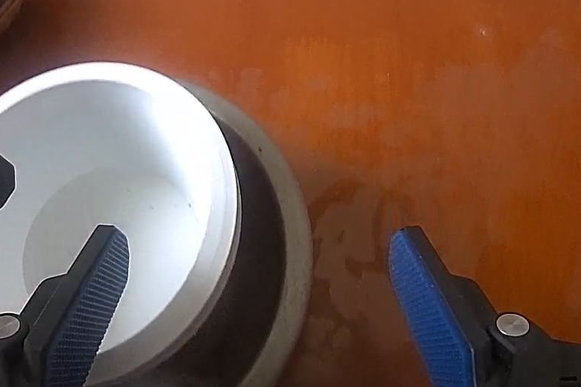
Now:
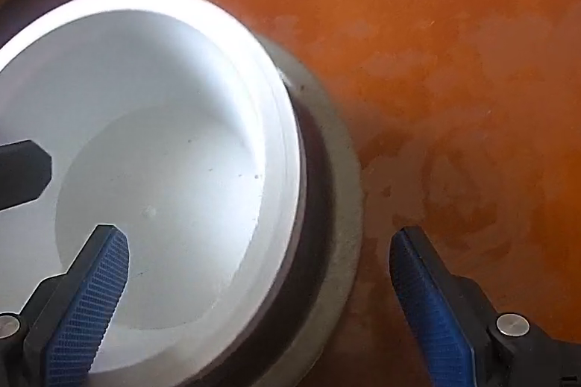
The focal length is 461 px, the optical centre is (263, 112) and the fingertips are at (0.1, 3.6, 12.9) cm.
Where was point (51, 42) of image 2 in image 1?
[26, 107]
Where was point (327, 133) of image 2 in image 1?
[277, 186]
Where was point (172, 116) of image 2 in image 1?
[129, 176]
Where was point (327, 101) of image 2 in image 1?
[280, 155]
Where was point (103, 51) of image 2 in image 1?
[71, 116]
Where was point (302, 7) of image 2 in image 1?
[266, 59]
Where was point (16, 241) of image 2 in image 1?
out of view
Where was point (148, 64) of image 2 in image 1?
[110, 129]
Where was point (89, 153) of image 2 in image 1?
[54, 203]
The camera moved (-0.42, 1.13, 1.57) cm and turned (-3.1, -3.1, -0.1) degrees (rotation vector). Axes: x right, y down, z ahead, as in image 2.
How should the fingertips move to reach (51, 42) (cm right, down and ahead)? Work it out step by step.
Match in image 1: (26, 107)
Lens distortion: too large to triangulate
Depth ~ 13.9 cm
Right of the camera ~ -7.0 cm
Down from the camera ~ -2.3 cm
From the fingertips = (right, down, depth) - fingertips = (-7.0, -2.3, 13.9) - (0.1, 3.6, 12.9) = (-7.1, -5.9, 1.0) cm
Would closing now pinch that exact spot? no
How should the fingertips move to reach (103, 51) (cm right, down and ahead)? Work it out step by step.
Match in image 1: (71, 116)
Lens distortion: too large to triangulate
Depth ~ 14.5 cm
Right of the camera ~ -5.3 cm
Down from the camera ~ -2.0 cm
From the fingertips = (right, down, depth) - fingertips = (-5.3, -2.0, 14.5) - (0.1, 3.6, 12.9) = (-5.4, -5.6, 1.6) cm
Would closing now pinch that exact spot? no
